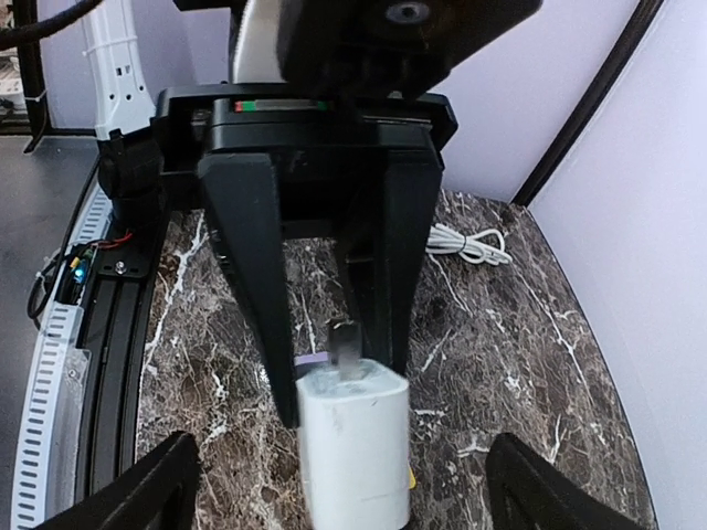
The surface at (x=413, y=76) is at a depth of 0.077 m.
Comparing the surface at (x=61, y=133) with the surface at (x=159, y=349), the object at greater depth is the surface at (x=61, y=133).
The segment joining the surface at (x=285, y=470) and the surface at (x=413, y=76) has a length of 0.353 m.
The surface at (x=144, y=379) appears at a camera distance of 0.339 m.
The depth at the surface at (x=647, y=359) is 0.486 m.
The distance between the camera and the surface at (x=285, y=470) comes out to 0.326 m.
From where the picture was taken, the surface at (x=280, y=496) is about 0.308 m away.
